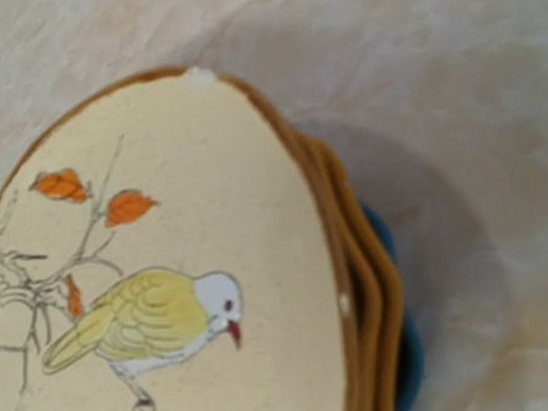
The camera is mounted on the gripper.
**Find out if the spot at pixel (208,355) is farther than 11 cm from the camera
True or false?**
True.

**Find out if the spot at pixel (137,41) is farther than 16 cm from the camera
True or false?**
True.

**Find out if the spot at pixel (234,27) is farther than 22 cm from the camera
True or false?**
True.

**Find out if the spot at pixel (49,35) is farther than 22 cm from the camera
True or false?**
True.

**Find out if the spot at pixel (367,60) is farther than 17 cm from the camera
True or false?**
True.

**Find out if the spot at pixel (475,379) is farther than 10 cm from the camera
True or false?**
True.

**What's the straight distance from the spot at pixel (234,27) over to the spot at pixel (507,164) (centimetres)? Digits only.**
15.2

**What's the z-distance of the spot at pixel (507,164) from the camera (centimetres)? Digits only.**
22.4

